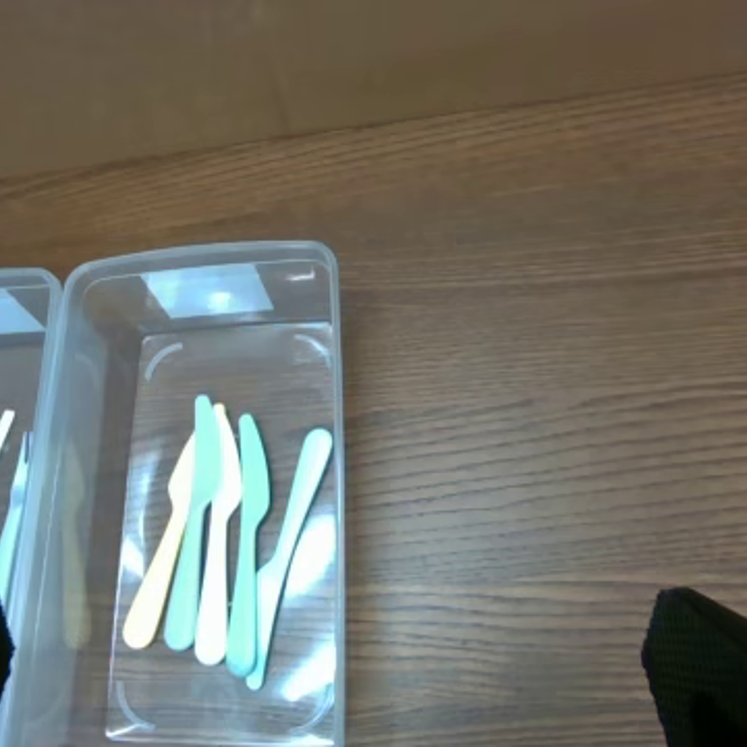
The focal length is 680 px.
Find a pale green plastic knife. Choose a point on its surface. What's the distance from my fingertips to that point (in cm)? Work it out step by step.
Where the fingertips would meet: pixel (316, 618), depth ≈ 9.5 cm
Pale green plastic knife: pixel (183, 604), depth ≈ 45.2 cm
Forward = object depth − fingertip depth = 45.2 − 9.5 = 35.7 cm
Right of the fingertips ≈ -9.0 cm
Down from the fingertips ≈ 12.3 cm
Distance = √(forward² + right² + down²) = √(35.7² + (-9.0)² + 12.3²) = 38.8 cm
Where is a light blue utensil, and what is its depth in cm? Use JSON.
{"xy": [316, 447], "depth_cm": 47.6}
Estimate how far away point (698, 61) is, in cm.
52.8
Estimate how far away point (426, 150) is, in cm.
56.3
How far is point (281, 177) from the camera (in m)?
0.579
